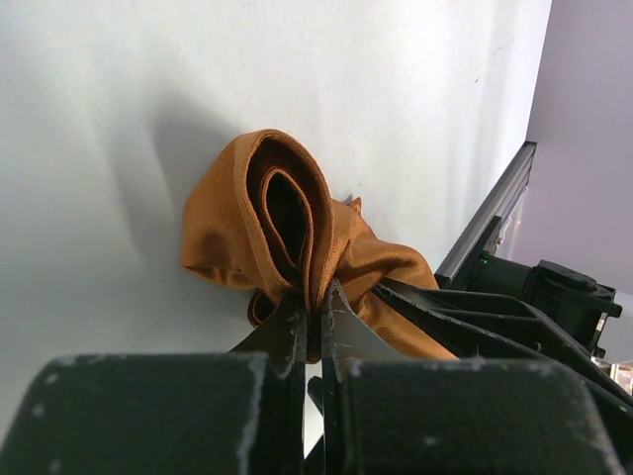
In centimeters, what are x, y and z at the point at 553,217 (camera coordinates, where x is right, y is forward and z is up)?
(43.7, 69.9, 3.2)

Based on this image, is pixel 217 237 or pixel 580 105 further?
pixel 580 105

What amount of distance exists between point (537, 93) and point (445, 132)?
1.388 feet

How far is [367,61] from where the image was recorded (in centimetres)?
18.3

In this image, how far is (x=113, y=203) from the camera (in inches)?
4.05

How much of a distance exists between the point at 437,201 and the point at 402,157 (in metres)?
0.10

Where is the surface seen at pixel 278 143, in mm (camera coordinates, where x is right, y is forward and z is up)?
(-11, 119, 28)

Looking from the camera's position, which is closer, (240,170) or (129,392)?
(129,392)

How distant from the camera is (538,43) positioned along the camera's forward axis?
0.48 metres

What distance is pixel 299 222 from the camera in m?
0.13

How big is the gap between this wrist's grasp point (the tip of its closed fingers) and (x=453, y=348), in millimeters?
63

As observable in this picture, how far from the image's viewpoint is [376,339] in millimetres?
87

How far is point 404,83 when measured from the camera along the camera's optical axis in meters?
0.22

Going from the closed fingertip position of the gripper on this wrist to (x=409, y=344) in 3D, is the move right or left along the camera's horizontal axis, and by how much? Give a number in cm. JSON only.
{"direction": "right", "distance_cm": 4.7}

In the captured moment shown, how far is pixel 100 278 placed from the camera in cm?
10.5

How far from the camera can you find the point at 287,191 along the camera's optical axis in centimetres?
13.1

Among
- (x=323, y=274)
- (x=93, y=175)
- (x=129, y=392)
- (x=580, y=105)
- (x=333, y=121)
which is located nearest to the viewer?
(x=129, y=392)

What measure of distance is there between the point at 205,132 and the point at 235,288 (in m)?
0.05

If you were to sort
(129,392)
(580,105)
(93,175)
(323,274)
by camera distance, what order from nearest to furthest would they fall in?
(129,392) → (93,175) → (323,274) → (580,105)

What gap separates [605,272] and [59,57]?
0.86 m

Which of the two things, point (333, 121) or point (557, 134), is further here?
point (557, 134)

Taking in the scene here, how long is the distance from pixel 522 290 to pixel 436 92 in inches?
10.67

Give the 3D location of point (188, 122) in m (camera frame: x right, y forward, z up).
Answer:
(-0.038, 0.114, 0.033)

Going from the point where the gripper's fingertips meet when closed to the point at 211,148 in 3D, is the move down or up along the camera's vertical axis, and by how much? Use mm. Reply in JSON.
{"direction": "up", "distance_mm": 45}

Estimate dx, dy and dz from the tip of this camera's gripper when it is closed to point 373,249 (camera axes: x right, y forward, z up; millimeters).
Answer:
(26, 12, 11)

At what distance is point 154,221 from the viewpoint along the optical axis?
114 mm

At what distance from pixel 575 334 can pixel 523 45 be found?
0.32 meters
